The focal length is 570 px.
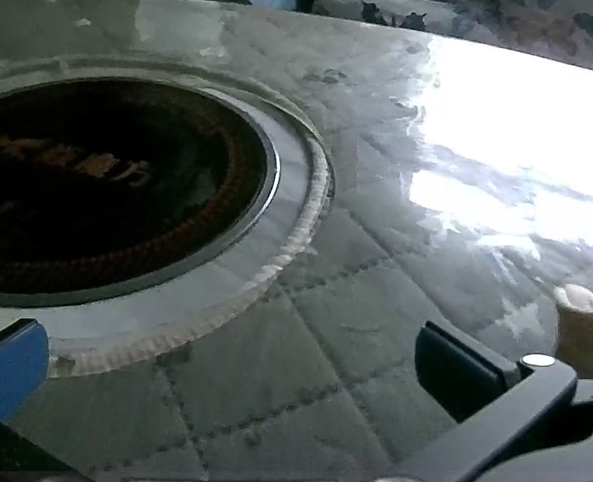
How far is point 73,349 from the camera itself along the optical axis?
7.48 inches

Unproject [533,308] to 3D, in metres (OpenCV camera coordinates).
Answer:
(0.102, 0.030, 0.228)

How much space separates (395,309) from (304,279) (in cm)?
3.9

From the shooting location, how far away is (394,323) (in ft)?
0.708

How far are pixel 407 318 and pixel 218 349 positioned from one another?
0.074m

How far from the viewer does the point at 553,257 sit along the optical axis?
25.6 centimetres

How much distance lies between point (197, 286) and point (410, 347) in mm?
87

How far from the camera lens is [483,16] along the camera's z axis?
149.4cm

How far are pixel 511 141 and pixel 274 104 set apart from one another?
0.524 feet

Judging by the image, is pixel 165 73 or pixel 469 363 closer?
pixel 469 363

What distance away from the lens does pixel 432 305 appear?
225mm

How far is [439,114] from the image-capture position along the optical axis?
0.372 m

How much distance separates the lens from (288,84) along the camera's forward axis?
392 millimetres

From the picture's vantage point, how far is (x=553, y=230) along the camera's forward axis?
0.274 m

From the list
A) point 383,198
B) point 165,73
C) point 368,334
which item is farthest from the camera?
point 165,73

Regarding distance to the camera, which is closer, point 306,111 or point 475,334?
point 475,334

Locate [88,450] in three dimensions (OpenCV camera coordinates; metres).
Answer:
(-0.062, 0.066, 0.159)

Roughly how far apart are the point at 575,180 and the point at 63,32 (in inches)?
17.41

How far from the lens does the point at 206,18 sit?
0.512m

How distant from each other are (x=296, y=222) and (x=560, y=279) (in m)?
0.128

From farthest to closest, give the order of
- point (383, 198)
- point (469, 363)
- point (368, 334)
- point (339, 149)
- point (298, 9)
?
1. point (298, 9)
2. point (339, 149)
3. point (383, 198)
4. point (368, 334)
5. point (469, 363)

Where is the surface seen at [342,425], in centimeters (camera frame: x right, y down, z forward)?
(1.6, 6.0, 17.7)

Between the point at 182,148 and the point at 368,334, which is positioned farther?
the point at 182,148
